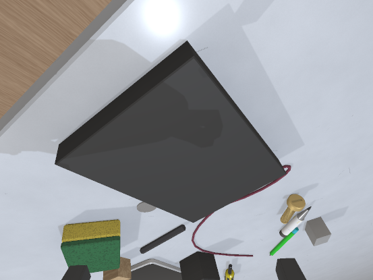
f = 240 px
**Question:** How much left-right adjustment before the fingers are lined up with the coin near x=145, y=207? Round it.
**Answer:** 5 centimeters to the left, roughly.

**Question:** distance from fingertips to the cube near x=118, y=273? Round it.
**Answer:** About 26 centimeters.

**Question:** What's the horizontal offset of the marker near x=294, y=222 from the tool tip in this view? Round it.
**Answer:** For the marker near x=294, y=222: 17 centimeters to the right.

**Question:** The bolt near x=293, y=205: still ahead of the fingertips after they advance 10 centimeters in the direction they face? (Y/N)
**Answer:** Y

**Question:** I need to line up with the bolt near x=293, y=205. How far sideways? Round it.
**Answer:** Around 14 centimeters to the right.

